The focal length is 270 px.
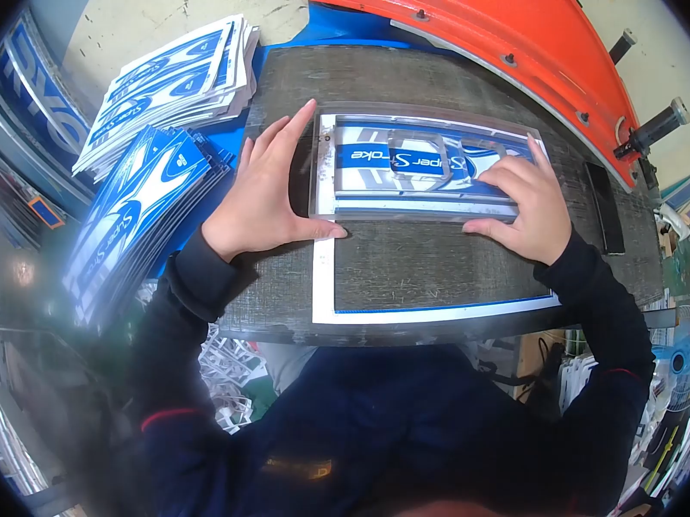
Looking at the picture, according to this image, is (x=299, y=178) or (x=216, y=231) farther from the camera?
(x=299, y=178)

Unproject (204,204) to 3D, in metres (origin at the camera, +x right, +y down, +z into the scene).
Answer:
(-0.175, -0.066, 0.291)

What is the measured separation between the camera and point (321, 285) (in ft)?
0.851

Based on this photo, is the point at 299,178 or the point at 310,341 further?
the point at 299,178

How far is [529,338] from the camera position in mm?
569

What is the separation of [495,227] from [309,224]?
0.191 meters

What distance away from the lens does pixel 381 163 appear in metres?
0.272

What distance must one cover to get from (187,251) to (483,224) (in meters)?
0.299

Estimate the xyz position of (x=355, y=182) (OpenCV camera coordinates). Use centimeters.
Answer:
(1.1, -7.9, 26.8)

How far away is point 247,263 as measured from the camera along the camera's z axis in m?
0.262

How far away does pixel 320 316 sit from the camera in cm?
25.2

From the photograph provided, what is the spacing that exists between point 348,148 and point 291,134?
0.074m

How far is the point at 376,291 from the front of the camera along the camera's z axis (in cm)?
26.1

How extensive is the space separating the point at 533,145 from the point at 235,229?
0.327m

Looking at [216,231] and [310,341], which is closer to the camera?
[216,231]

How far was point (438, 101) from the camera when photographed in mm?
307

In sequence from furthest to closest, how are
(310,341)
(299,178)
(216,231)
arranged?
(299,178), (310,341), (216,231)

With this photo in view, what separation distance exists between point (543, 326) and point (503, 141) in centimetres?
24.4

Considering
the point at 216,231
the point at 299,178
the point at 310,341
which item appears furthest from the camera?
the point at 299,178

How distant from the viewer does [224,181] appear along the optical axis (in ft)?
0.973

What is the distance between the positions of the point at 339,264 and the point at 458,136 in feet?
0.679

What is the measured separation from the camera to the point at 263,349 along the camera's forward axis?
1.966 ft

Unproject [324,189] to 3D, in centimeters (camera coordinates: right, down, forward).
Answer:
(-2.1, -7.1, 26.9)
